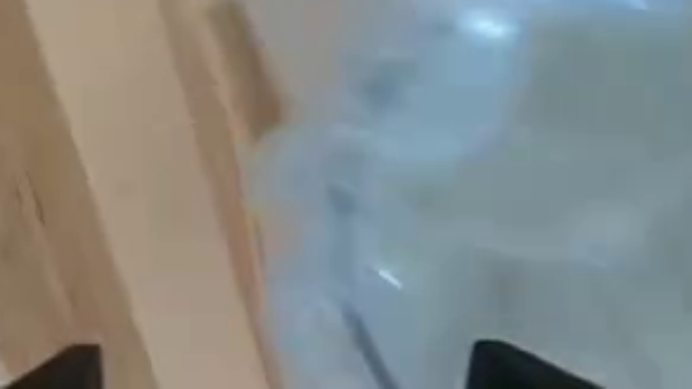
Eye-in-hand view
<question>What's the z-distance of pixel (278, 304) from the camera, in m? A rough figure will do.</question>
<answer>0.21 metres</answer>
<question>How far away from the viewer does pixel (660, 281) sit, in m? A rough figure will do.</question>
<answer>0.22 metres</answer>
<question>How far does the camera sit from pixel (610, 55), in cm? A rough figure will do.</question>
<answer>21 centimetres</answer>
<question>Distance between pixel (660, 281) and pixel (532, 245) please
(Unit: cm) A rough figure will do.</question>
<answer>3 centimetres</answer>
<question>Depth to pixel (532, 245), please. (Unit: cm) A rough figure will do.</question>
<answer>21 centimetres</answer>
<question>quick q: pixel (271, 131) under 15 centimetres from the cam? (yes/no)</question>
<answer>no</answer>
